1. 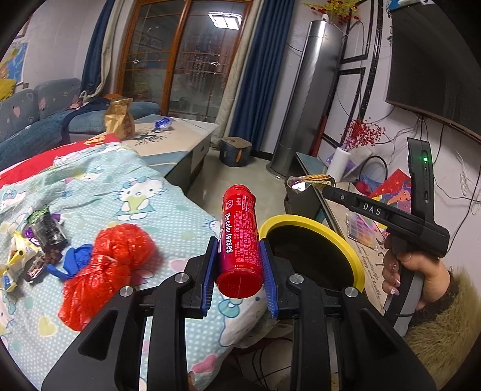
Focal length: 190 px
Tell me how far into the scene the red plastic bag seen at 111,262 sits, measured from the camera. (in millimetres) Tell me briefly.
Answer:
Looks like 150 mm.
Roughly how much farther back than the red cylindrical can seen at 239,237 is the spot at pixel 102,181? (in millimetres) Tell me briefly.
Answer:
Around 179 mm, I think.
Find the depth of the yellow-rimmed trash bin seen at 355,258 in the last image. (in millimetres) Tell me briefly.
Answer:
Looks like 367 mm.
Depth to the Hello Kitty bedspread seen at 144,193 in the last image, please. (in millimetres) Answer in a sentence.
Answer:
That's 308 mm.
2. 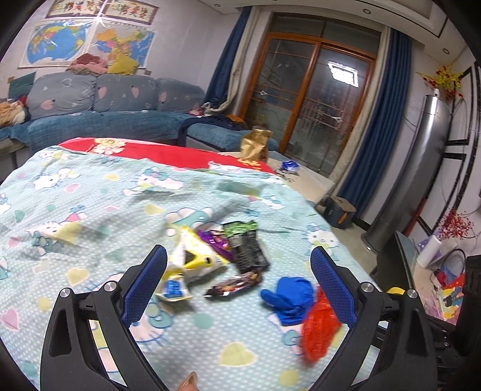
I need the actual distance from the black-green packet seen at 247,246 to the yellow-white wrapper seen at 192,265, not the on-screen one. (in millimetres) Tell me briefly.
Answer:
approx 75 mm
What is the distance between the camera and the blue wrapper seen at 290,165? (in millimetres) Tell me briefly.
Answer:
Roughly 1311 mm.
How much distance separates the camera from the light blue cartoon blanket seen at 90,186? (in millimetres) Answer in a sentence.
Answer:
The depth is 262 mm.
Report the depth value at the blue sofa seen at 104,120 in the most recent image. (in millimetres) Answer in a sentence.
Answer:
The depth is 1294 mm.
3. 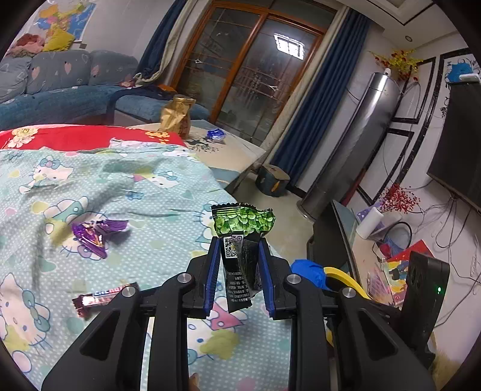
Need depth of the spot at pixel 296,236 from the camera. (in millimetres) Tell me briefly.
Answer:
Roughly 1494 mm.
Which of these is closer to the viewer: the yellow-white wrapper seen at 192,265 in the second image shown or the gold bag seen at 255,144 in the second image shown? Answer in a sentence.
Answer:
It's the yellow-white wrapper.
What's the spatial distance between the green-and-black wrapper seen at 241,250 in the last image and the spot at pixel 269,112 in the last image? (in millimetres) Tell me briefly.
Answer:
About 2412 mm apart.
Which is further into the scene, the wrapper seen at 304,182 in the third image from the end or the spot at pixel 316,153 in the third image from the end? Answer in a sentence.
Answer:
The spot at pixel 316,153 in the third image from the end is further away.
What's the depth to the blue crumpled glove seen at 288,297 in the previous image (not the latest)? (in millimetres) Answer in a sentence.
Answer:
It's 185 mm away.
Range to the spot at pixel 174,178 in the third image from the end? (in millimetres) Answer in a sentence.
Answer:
Its depth is about 829 mm.
